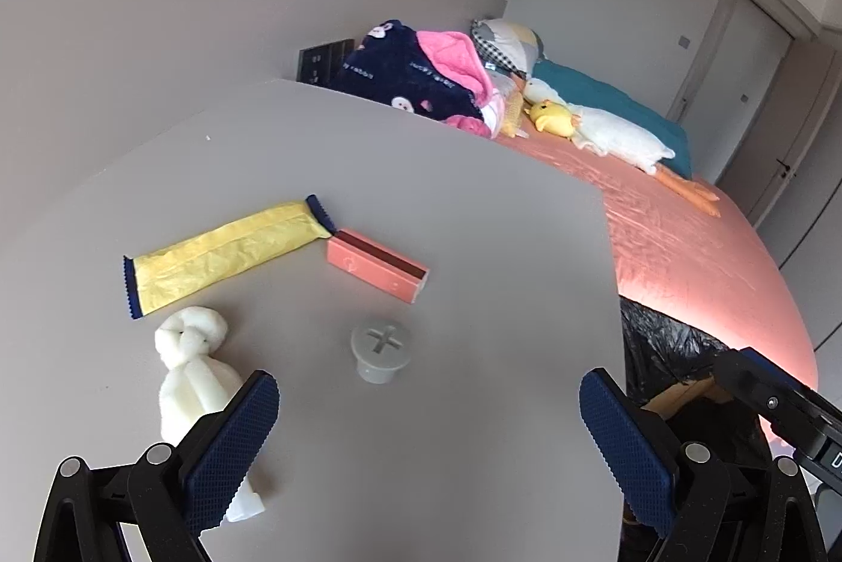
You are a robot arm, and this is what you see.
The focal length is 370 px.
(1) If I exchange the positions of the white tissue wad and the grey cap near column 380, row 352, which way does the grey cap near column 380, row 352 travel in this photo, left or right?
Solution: Left.
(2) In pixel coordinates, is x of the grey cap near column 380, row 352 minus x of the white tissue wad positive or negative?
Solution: Positive.
